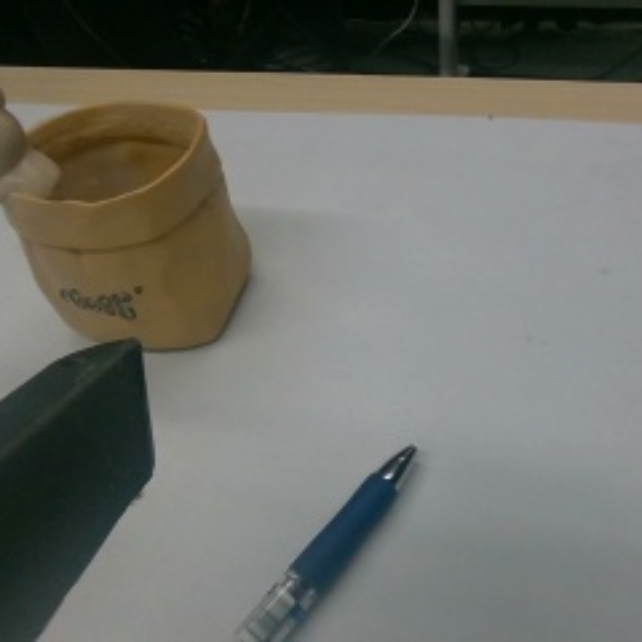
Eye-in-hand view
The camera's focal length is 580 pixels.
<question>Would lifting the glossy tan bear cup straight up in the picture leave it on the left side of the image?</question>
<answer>yes</answer>
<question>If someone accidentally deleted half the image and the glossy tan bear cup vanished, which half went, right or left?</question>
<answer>left</answer>
